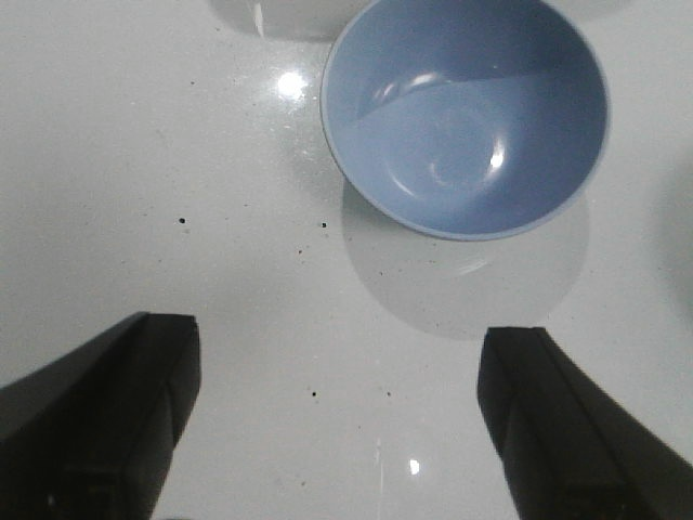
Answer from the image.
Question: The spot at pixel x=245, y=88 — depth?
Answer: 0.317 meters.

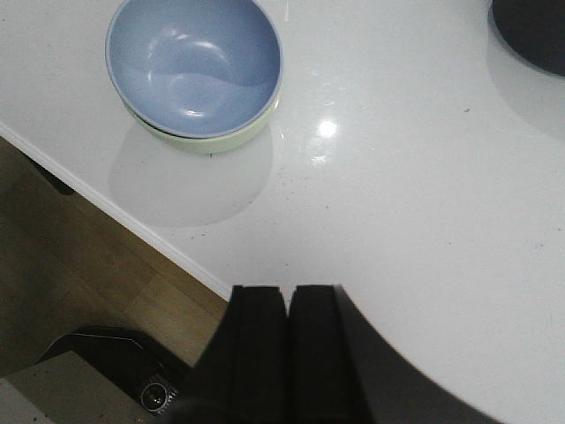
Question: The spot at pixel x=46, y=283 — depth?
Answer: 1.122 meters.

